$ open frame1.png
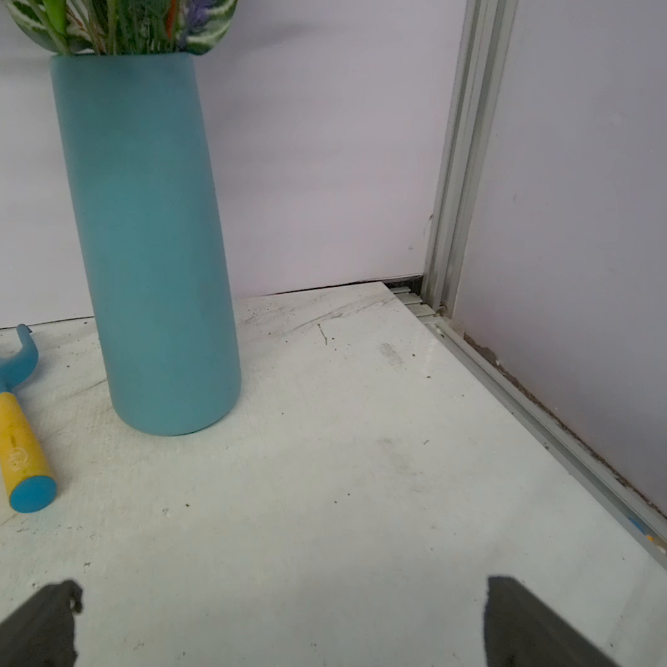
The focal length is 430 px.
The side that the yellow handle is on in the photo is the left.
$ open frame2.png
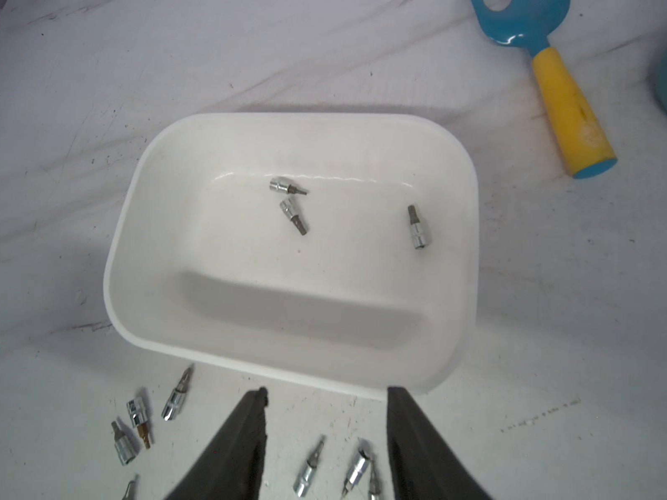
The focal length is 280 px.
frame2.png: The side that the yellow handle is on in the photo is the right.
